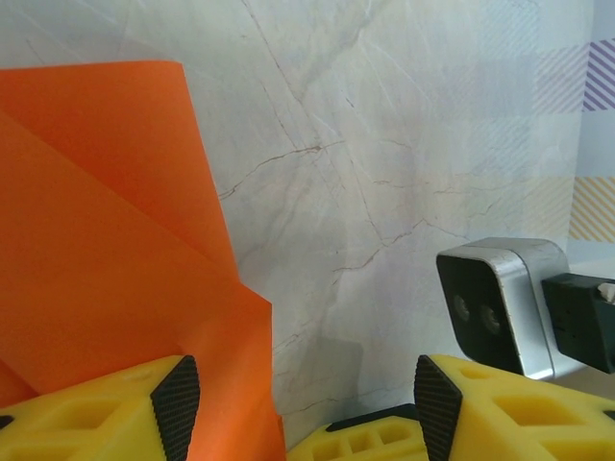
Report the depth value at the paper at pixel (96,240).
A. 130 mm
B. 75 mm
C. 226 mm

B

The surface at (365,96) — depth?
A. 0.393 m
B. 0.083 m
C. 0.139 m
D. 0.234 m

C

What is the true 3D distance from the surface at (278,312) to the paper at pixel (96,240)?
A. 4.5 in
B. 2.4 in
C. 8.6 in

B

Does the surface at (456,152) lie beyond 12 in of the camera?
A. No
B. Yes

A

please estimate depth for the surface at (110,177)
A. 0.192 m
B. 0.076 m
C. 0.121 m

B

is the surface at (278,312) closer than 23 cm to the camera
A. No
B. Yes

B

